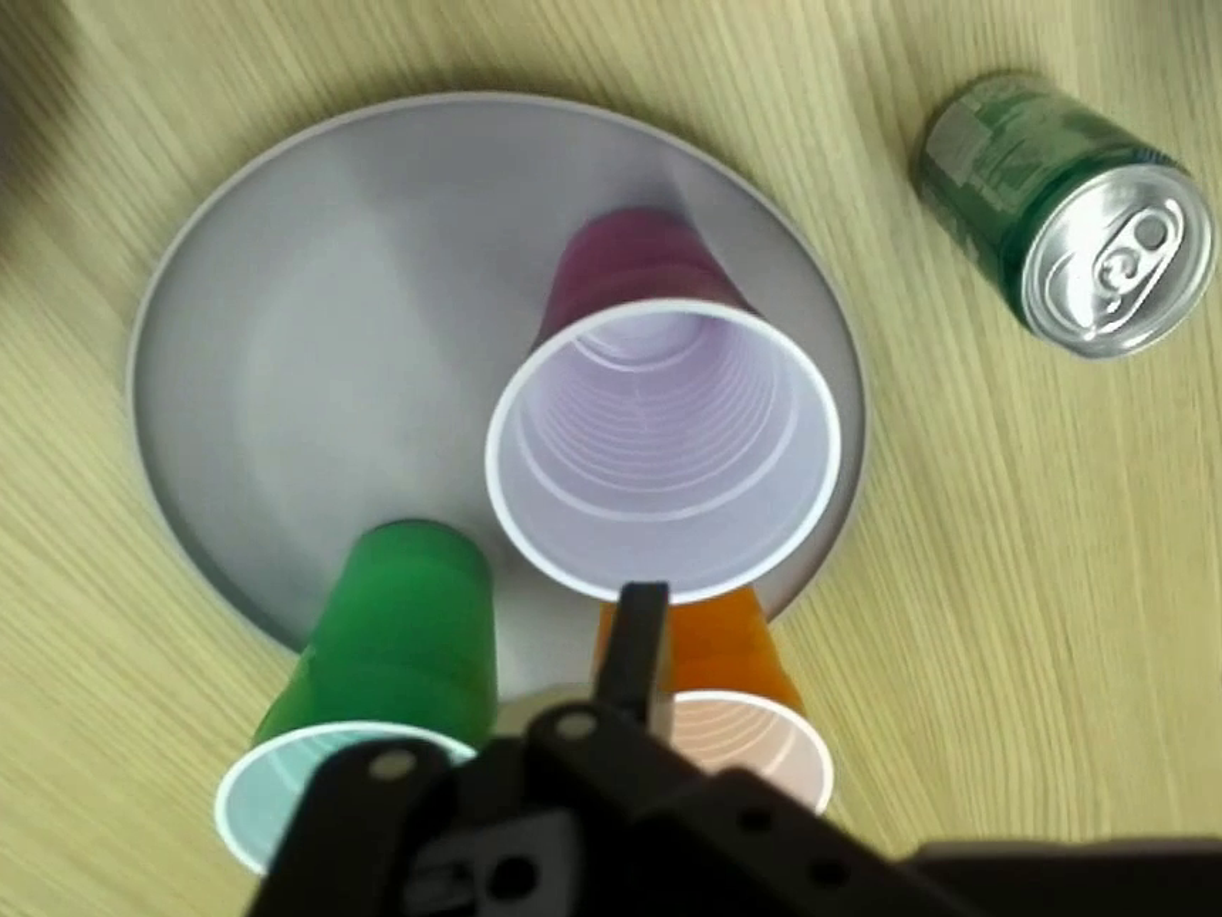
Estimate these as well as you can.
width (the green soda can at (1072, 211)): 5.3cm
depth of the magenta cup at (662, 459): 33.0cm
